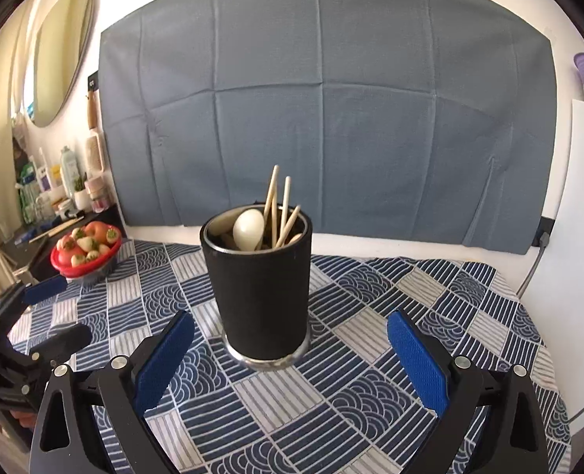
Which of pixel (238, 410) and pixel (465, 273) is the camera farther from?
pixel (465, 273)
Along the viewing direction, how far away is pixel (428, 154)? Answer in inches.
15.0
which one is more distant pixel (359, 258) or pixel (385, 384)
pixel (359, 258)
I want to know how far pixel (204, 243) is from the camera. Answer in inches.
7.8
Estimate how far from the lens pixel (133, 71) is. Answer in inches.
14.6
What is the true 3D distance from pixel (133, 71) to pixel (465, 273)? Answer in inches.
33.5
